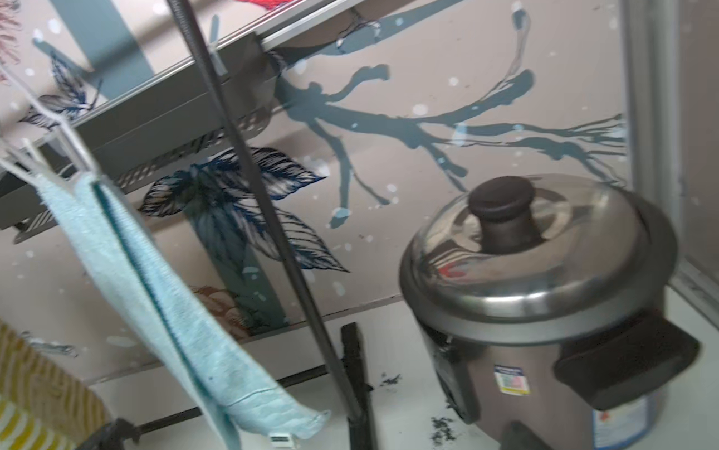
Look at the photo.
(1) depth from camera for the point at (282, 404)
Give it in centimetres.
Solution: approximately 28.3 cm
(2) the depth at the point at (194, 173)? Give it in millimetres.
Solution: approximately 571 mm
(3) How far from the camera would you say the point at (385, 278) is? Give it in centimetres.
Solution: approximately 64.4 cm
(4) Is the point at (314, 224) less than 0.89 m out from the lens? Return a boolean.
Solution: true
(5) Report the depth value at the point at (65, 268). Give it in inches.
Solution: approximately 25.5 in
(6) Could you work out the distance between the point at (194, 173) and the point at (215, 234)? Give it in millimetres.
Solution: approximately 104 mm
